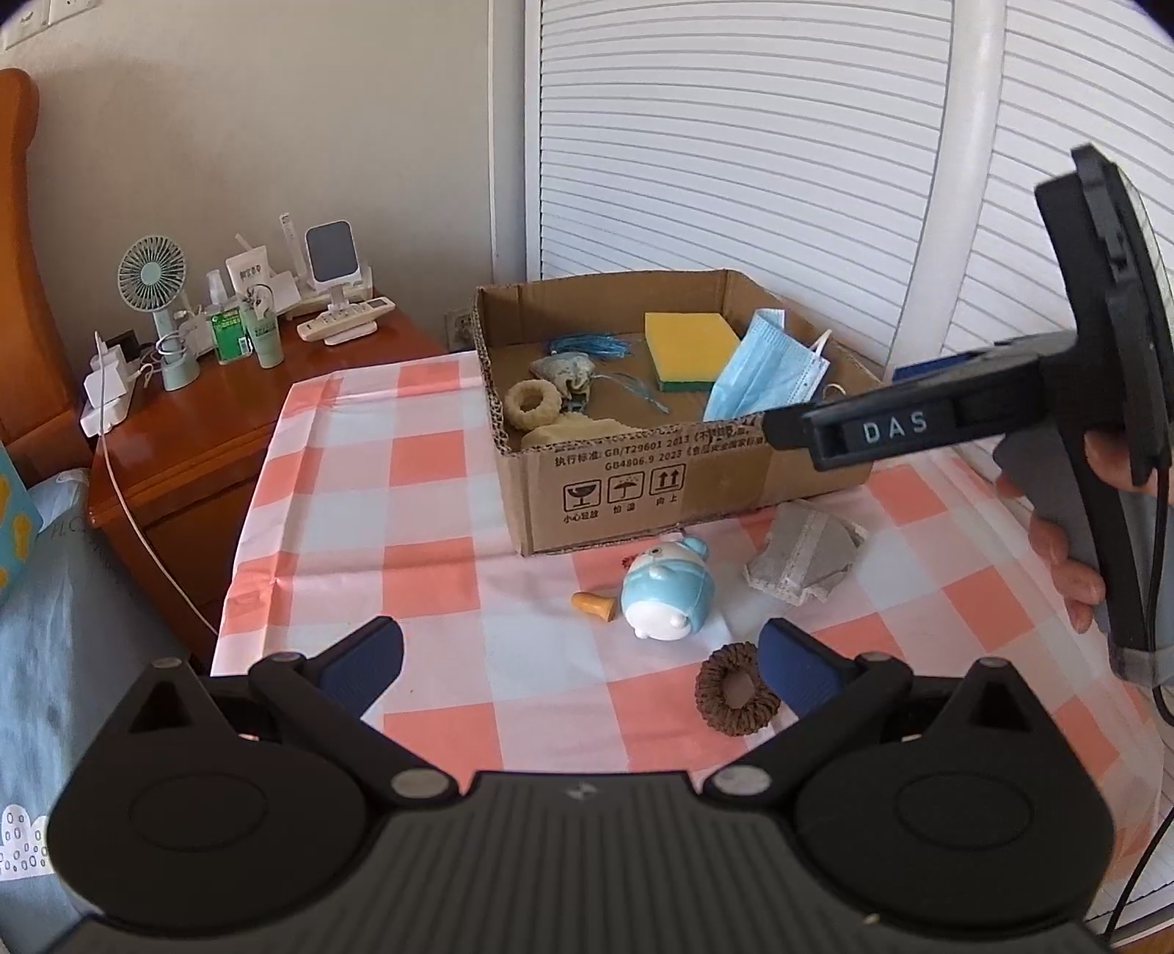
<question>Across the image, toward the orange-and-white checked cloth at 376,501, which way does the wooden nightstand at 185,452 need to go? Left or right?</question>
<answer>right</answer>
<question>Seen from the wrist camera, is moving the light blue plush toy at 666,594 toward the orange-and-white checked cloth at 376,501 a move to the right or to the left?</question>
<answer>left</answer>
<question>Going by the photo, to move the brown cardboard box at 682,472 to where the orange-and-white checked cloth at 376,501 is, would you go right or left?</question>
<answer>left</answer>
